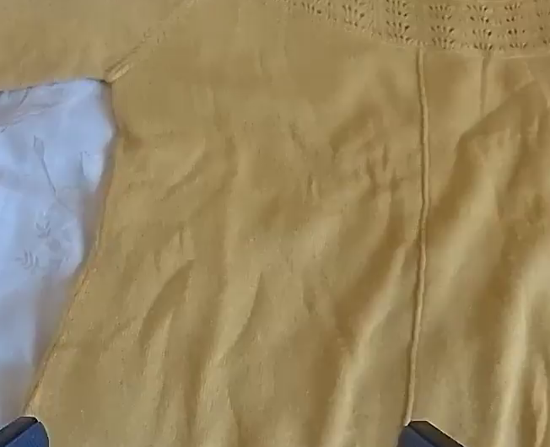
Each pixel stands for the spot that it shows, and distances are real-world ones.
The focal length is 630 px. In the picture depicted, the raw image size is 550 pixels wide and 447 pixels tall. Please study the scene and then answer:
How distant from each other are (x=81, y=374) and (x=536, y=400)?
26.8 centimetres

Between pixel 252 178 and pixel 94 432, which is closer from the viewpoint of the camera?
pixel 94 432

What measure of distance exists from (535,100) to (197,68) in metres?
0.248

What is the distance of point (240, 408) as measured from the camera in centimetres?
33.6

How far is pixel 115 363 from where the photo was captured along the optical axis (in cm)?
33.8

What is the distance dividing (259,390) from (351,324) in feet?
0.217

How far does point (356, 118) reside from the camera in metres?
0.422

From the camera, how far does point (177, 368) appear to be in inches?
13.46

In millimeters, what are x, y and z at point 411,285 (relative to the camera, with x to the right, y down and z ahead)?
(82, 36, 369)

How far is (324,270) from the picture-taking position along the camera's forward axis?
0.376 meters

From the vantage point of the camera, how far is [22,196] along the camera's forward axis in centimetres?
38.6

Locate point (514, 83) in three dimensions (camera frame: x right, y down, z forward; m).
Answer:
(0.180, -0.107, 0.441)

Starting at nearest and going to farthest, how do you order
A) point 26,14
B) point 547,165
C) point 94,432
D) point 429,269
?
1. point 94,432
2. point 429,269
3. point 547,165
4. point 26,14

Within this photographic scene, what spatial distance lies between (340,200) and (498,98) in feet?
0.497

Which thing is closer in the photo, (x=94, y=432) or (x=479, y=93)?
(x=94, y=432)

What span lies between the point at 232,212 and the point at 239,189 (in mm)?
18

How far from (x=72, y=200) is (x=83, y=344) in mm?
98

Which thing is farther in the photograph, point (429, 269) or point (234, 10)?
point (234, 10)

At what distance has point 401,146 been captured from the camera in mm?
412

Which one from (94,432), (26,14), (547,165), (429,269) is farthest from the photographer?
(26,14)

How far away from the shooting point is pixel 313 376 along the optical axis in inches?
13.68

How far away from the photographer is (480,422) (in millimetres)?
335

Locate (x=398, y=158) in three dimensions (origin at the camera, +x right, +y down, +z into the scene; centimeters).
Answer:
(8.1, -4.3, 40.6)
